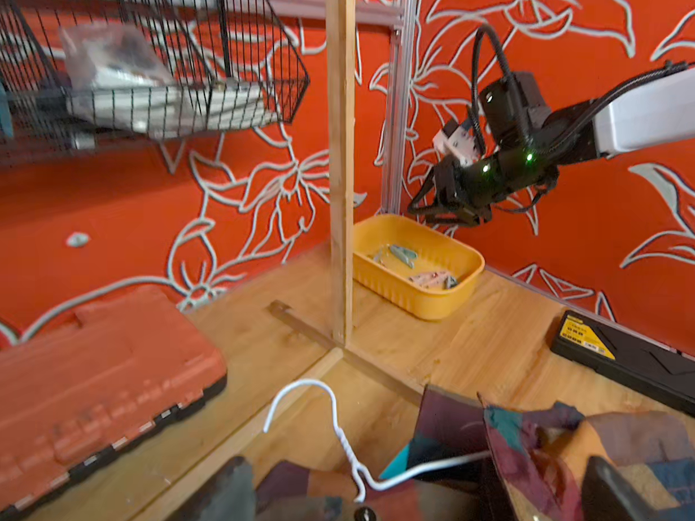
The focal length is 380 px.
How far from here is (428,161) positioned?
2.731 feet

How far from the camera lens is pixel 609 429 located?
218mm

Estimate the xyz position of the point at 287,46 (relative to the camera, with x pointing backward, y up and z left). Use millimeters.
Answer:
(-611, 307, 85)

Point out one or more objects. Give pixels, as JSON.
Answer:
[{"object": "white wire hanger", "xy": [342, 442]}]

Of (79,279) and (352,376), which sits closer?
(352,376)

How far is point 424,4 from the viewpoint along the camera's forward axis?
0.717 metres

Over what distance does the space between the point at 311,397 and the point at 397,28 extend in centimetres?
64.8

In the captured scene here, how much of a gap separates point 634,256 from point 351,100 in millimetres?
561

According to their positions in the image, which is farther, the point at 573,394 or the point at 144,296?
the point at 144,296

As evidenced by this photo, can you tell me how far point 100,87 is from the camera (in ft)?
1.157

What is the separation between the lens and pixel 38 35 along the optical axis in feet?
1.390

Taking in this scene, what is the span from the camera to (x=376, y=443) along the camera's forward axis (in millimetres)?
427

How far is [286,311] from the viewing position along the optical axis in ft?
1.934

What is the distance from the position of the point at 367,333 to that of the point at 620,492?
511 mm

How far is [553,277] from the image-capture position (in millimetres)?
704

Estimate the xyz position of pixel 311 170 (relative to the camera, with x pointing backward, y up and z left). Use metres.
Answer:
(-0.743, 0.160, 0.058)

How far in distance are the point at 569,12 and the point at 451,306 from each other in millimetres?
475
